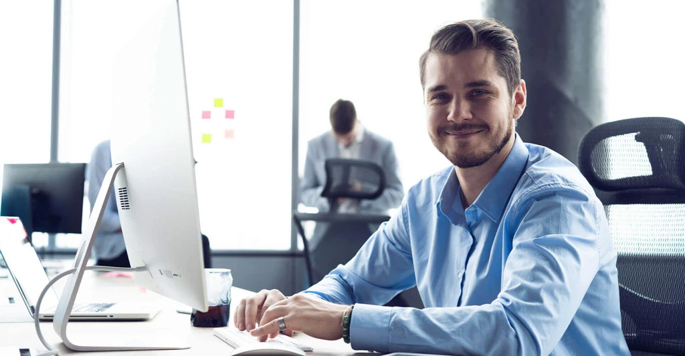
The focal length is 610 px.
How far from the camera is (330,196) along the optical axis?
10.6 feet

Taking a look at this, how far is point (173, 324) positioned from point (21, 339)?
0.93 ft

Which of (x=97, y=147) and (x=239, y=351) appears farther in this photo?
(x=97, y=147)

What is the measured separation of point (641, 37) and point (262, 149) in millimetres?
2651

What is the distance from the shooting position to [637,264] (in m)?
1.36

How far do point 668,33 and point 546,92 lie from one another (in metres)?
0.75

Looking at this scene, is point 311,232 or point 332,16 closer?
point 311,232

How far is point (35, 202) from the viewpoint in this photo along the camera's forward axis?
103 inches

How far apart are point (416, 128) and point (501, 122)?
325cm

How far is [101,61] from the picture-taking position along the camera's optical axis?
454cm

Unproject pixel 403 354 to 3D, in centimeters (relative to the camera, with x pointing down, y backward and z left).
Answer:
(25, -87, -9)

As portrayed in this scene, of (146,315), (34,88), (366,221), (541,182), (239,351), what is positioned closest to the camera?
(239,351)

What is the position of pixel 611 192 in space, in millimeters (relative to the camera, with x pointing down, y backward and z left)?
(33, -1438, -632)

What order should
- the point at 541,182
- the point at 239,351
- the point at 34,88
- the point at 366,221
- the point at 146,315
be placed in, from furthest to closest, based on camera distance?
the point at 34,88 → the point at 366,221 → the point at 146,315 → the point at 541,182 → the point at 239,351

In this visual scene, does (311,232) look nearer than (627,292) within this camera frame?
No

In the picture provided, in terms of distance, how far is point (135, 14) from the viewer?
1049mm

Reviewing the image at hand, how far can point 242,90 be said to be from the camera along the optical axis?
4598 mm

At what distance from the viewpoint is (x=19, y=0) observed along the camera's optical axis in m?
4.45

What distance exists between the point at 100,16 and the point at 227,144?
1.33 meters

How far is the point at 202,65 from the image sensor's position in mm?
4578

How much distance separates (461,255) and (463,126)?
27cm

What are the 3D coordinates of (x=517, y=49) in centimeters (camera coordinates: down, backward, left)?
(-28, -135, -38)

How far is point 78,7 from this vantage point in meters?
4.54
